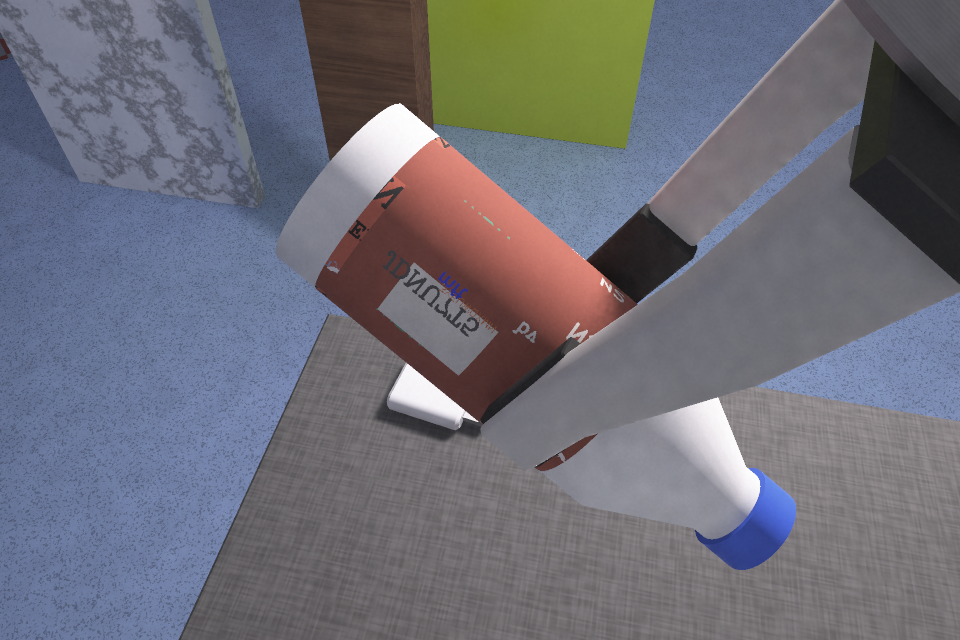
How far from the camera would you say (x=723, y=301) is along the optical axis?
0.114 meters

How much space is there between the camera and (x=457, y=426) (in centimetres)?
43.2

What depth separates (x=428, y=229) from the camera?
19.3 cm

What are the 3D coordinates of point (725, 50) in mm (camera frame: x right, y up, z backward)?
(816, 896, -2392)

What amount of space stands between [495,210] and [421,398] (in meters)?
0.251

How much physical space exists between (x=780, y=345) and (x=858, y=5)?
0.169 feet

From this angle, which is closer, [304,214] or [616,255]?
[304,214]

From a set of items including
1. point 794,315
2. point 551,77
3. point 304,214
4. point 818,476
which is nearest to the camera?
point 794,315

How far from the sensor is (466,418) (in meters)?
0.434

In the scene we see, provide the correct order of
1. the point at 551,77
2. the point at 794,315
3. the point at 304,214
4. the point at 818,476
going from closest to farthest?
the point at 794,315, the point at 304,214, the point at 818,476, the point at 551,77

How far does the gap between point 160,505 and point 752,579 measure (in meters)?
1.231

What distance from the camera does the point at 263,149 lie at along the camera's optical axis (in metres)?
2.036

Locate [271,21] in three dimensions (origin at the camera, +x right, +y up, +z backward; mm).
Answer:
(-725, 1038, -2500)

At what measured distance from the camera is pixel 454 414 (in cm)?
43.0

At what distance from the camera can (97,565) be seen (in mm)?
1269

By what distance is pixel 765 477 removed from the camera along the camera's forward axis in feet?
0.743

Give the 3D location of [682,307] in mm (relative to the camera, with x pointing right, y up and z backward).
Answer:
(34, 2, -120)

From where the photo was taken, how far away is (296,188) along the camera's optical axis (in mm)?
1928

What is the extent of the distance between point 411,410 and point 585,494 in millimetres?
235

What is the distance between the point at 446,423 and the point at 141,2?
1436 mm

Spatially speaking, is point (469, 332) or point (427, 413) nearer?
point (469, 332)

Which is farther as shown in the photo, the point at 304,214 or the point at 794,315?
the point at 304,214
